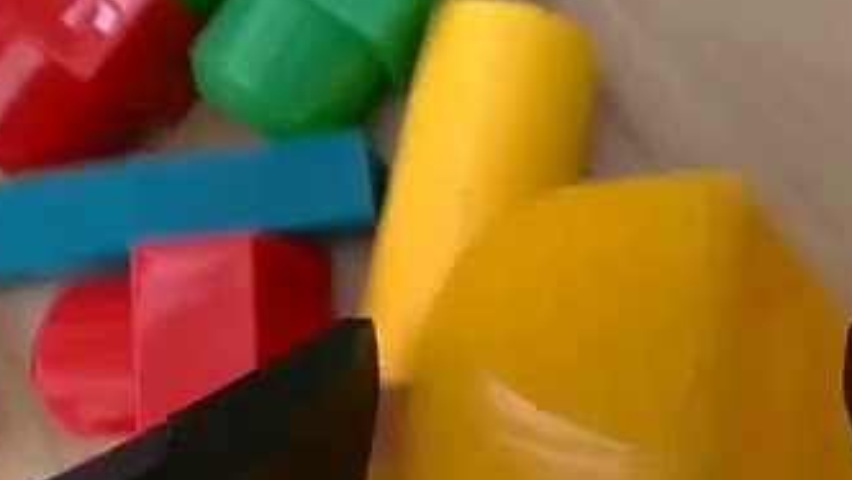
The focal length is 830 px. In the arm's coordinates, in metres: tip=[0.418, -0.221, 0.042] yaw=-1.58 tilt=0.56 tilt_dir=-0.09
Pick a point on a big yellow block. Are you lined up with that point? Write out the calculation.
Big yellow block: at (612, 435)
Going straight down, the gripper lands at: (620, 369)
Offset right in the picture ≈ -0.004 m
Offset up in the picture ≈ -0.008 m
Picture right, in the arm's axes = (cos(yaw), sin(yaw)) = (cos(-1.58), sin(-1.58)) = (-0.009, -1.000)
Picture up, in the arm's axes = (-sin(yaw), cos(yaw)) = (1.000, -0.009)
Move = offset right * picture right + offset up * picture up = -0.004 * (-0.009, -1.000) + (-0.008) * (1.000, -0.009) = (-0.008, 0.004) m
Target = tip + move = (0.418, -0.221) + (-0.008, 0.004) = (0.410, -0.217) m
Length of the move = sqrt((-0.008)^2 + 0.004^2) = 0.009 m
Lined up (within 0.02 m)? 0.009 < 0.02, so yes
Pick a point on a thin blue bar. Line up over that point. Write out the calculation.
Thin blue bar: at (137, 204)
Going straight down, the gripper lands at: (620, 369)
Offset right in the picture ≈ -0.071 m
Offset up in the picture ≈ 0.025 m
Picture right, in the arm's axes = (cos(yaw), sin(yaw)) = (cos(-1.58), sin(-1.58)) = (-0.009, -1.000)
Picture up, in the arm's axes = (-sin(yaw), cos(yaw)) = (1.000, -0.009)
Move = offset right * picture right + offset up * picture up = -0.071 * (-0.009, -1.000) + 0.025 * (1.000, -0.009) = (0.026, 0.071) m
Target = tip + move = (0.418, -0.221) + (0.026, 0.071) = (0.444, -0.150) m
Length of the move = sqrt(0.026^2 + 0.071^2) = 0.076 m
Already lined up (within 0.02 m)? 0.076 >= 0.02, so no
